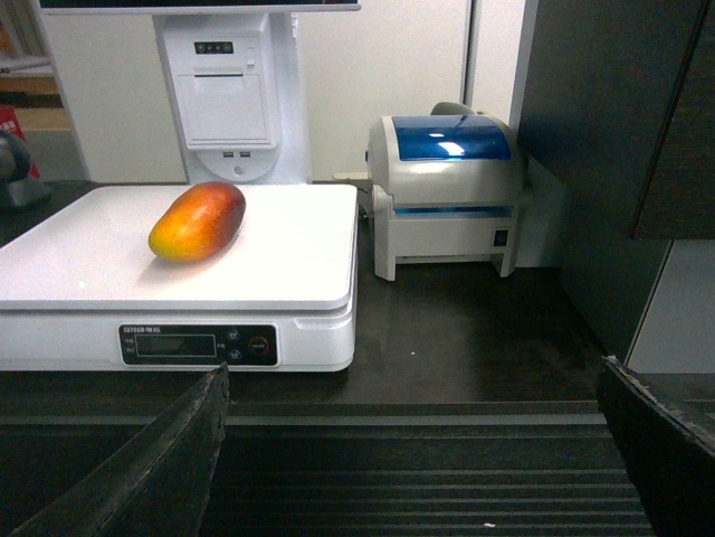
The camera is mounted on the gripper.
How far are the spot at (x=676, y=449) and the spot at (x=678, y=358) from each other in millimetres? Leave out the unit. 391
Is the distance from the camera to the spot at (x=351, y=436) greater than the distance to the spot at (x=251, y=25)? no
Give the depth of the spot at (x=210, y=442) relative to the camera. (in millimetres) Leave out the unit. 90
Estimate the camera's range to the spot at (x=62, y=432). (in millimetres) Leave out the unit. 389
